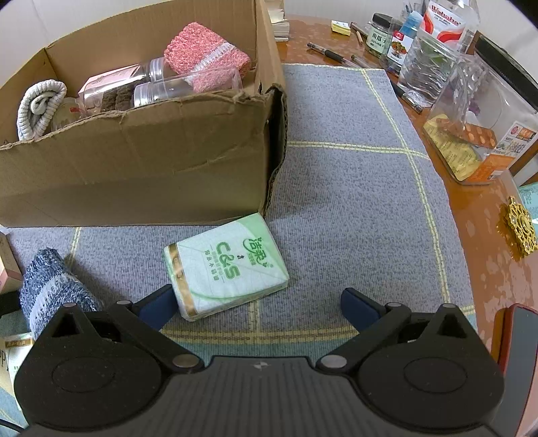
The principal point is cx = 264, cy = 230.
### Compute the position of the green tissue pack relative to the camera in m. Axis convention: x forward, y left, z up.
(0.137, 0.016, -0.019)

